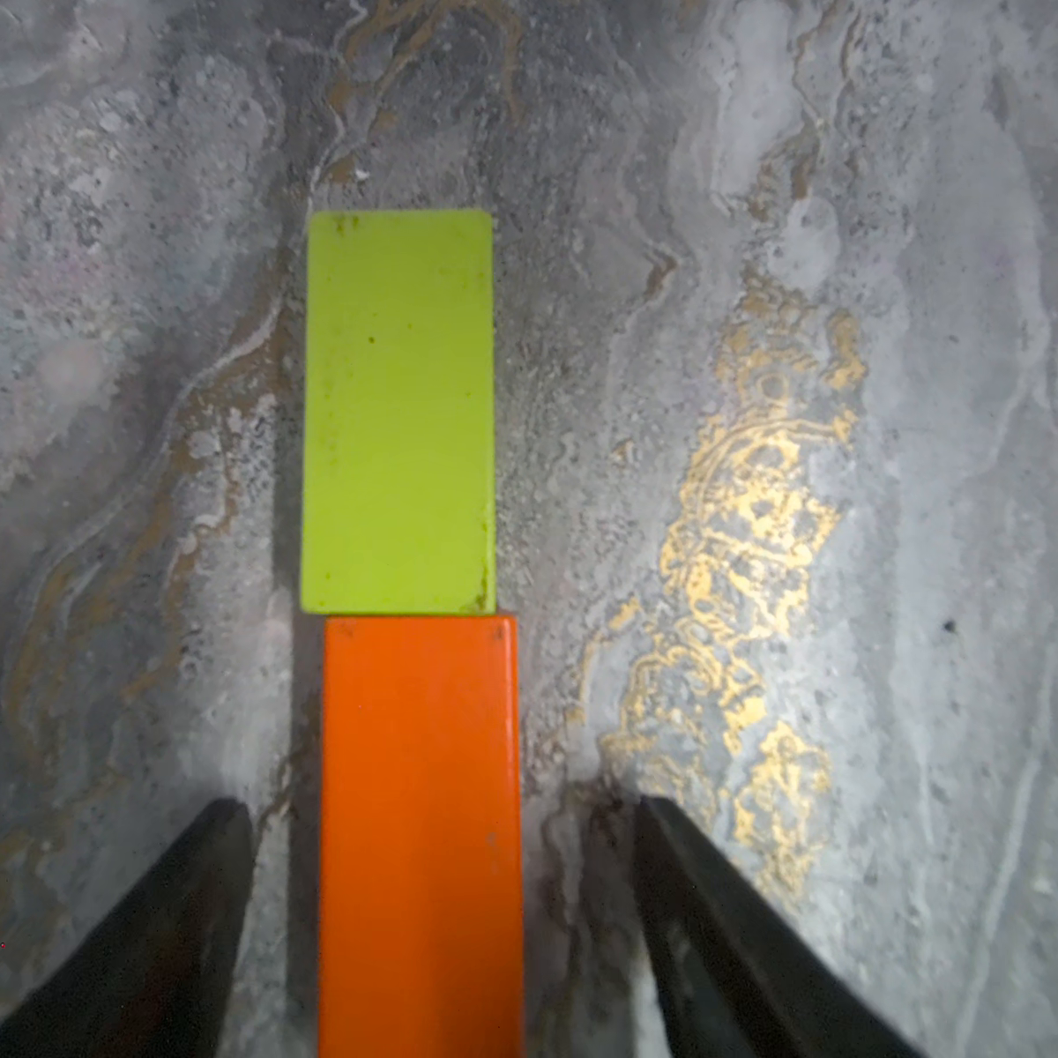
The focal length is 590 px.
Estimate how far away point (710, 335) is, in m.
0.102
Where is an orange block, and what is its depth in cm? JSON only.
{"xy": [418, 942], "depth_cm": 8.0}
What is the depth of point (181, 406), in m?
0.103
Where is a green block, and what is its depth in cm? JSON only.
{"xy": [406, 292], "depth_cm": 9.0}
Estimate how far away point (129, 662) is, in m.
0.099
